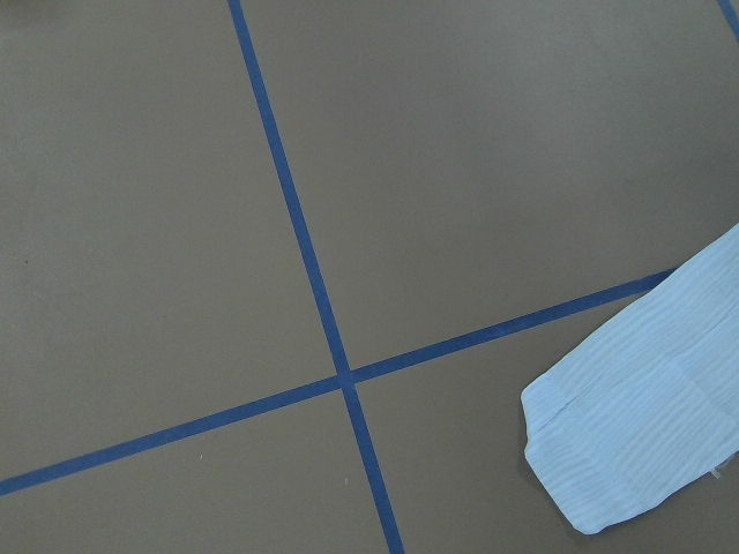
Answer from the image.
**Question:** how far the surface at (446,137) from the surface at (254,50)
Answer in metres.
**Answer:** 0.18 metres

**Question:** What's the distance between the surface at (658,331) and the surface at (54,516), in metres?
**Answer:** 0.45 metres

**Question:** Let me know the depth of the surface at (446,137). Answer in metres.
**Answer:** 0.43 metres

**Question:** From where this photo was taken, how far away is the surface at (658,331), in metres?
**Answer:** 0.39 metres

**Question:** Estimate the camera's range to the surface at (254,139). Answer in metres.
**Answer:** 0.43 metres

